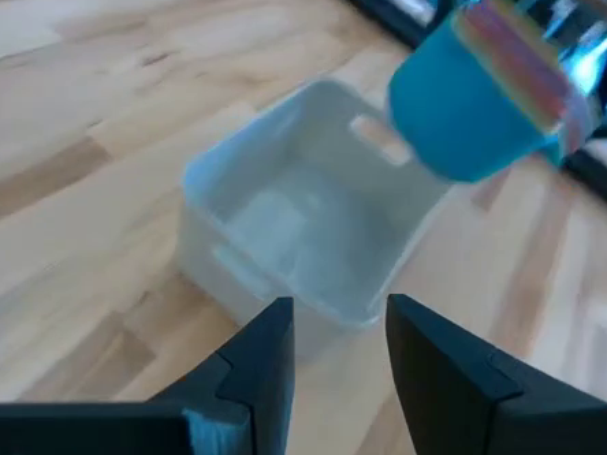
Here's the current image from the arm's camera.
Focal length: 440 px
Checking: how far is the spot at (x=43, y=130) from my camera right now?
33.2 cm or so.
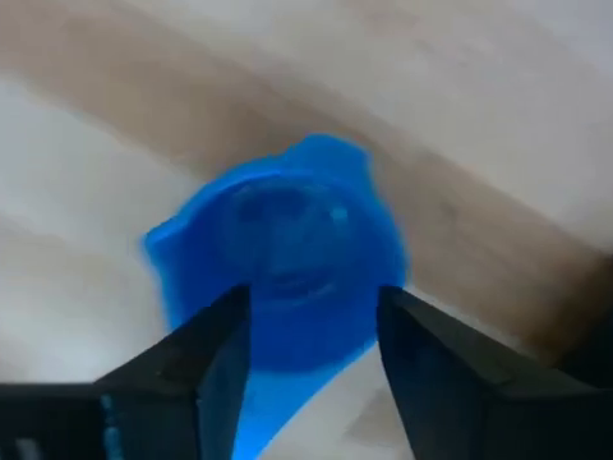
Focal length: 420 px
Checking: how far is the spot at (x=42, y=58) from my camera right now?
11.3 cm or so.
